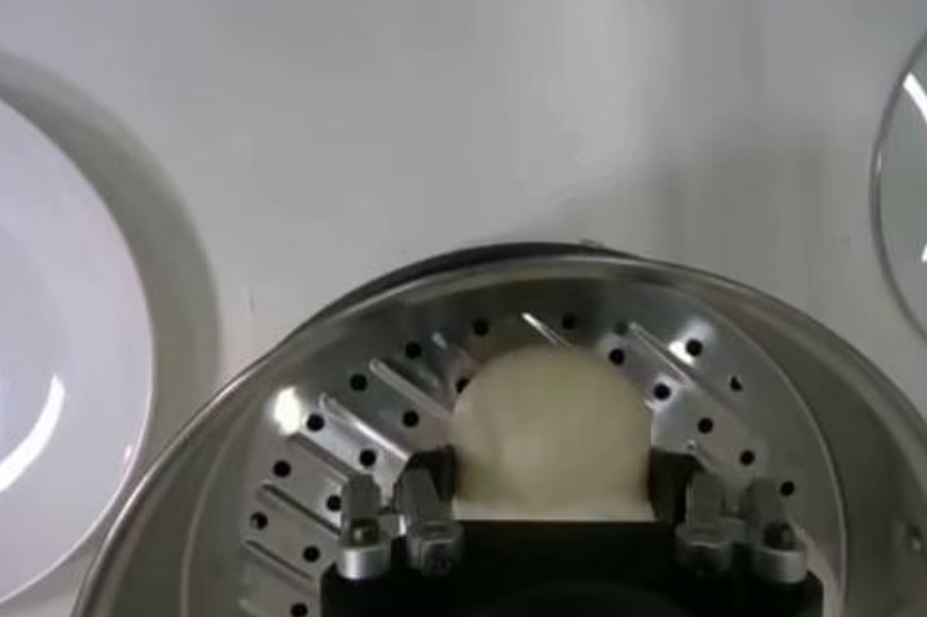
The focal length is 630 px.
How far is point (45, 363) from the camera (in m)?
0.357
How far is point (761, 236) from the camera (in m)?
0.421
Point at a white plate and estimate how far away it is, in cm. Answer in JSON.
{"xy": [25, 328], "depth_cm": 35.4}
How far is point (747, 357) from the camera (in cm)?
25.9
